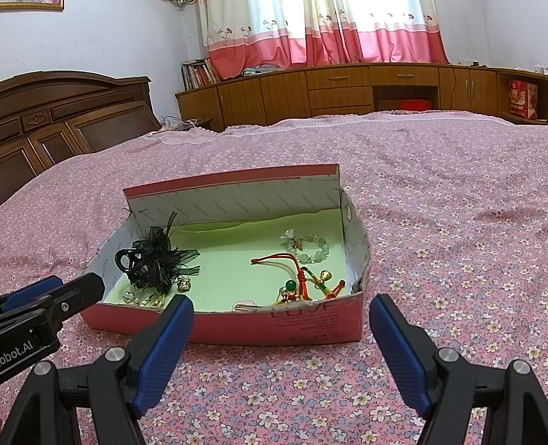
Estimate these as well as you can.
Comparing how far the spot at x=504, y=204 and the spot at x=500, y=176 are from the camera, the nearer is the spot at x=504, y=204.
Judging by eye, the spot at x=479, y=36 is 83 inches from the camera.
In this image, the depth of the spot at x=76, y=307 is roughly 5 inches.
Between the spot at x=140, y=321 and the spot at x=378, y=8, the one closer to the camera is the spot at x=140, y=321.
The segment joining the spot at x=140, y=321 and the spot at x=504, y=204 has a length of 18 inches.
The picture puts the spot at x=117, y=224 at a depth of 18 inches.
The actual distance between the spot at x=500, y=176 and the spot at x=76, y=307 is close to 21 inches.
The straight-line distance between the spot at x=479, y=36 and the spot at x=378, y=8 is 53 inches.
